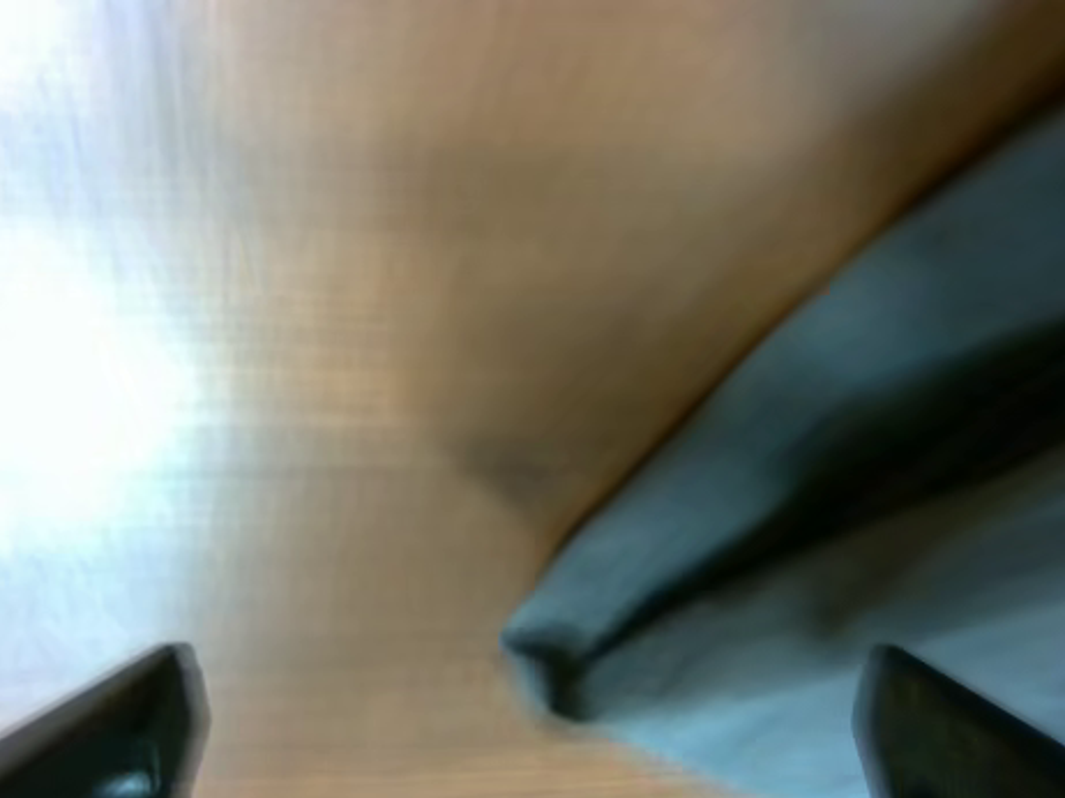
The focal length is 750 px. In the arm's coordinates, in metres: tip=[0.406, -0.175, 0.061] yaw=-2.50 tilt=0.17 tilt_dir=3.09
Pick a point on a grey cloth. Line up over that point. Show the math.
Grey cloth: pixel (1033, 497)
Where the gripper would land: (487, 399)
Gap right in the picture ≈ 0.099 m
Gap up in the picture ≈ -0.005 m
Picture right, in the arm's axes = (cos(yaw), sin(yaw)) = (cos(-2.50), sin(-2.50)) = (-0.801, -0.598)
Picture up, in the arm's axes = (-sin(yaw), cos(yaw)) = (0.598, -0.801)
Move = gap right × picture right + gap up × picture up = 0.099 × (-0.801, -0.598) + (-0.005) × (0.598, -0.801) = (-0.082, -0.055) m
New position = tip + move = (0.406, -0.175) + (-0.082, -0.055) = (0.324, -0.230) m
Length of the move = √((-0.082)² + (-0.055)²) = 0.099 m
Lined up already (within 0.02 m)? 0.099 ≥ 0.02, so no
